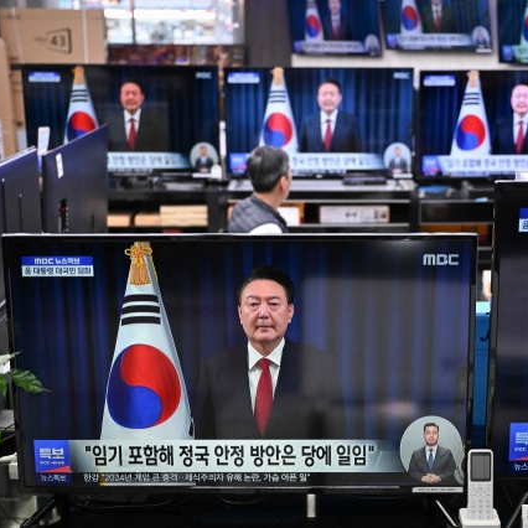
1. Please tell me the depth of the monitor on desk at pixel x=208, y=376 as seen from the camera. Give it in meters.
2.65
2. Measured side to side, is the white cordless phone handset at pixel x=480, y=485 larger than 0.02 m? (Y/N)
Y
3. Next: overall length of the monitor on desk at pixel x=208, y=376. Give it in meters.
0.91
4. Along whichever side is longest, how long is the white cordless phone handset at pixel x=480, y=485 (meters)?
0.14
